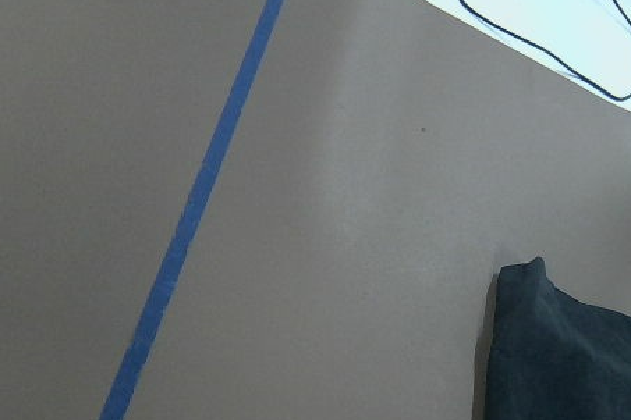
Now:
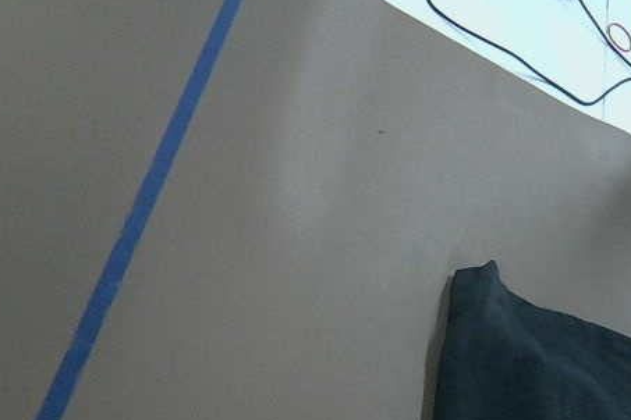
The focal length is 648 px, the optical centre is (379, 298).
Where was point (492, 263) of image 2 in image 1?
[539, 260]
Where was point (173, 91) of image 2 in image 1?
[222, 92]
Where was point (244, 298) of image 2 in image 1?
[296, 296]
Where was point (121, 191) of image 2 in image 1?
[175, 191]
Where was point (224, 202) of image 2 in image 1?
[275, 201]
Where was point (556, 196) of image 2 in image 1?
[598, 192]
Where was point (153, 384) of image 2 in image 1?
[212, 382]
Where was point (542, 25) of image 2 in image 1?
[574, 22]
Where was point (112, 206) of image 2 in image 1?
[166, 207]
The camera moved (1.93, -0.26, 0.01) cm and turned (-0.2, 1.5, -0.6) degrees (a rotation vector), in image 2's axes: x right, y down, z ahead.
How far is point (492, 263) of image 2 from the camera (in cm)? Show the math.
Same point in image 1: (539, 260)
Lens distortion: small
With the camera's turn undone = (539, 260) rotated by (0.2, -1.5, 0.6) degrees = (522, 260)
Parallax in x = 522 − 492 = 30 px
Pixels from centre = 522 − 379 = 143 px
Depth = (focal length × move right − pixels from centre × move ahead) ÷ parallax = (648 × 1.93 − 143 × 0.01) ÷ 30 = (1250.64 − 1.43) ÷ 30 = 1249.21 ÷ 30 = 41.6 cm
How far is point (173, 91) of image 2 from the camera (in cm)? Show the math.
Same point in image 1: (222, 92)
Lens distortion: small
With the camera's turn undone = (222, 92) rotated by (0.2, -1.5, 0.6) degrees = (206, 86)
Parallax in x = 206 − 173 = 33 px
Pixels from centre = 206 − 379 = -173 px
Depth = (focal length × move right − pixels from centre × move ahead) ÷ parallax = (648 × 1.93 − (-173) × 0.01) ÷ 33 = (1250.64 − (-1.73)) ÷ 33 = 1252.37 ÷ 33 = 38.0 cm
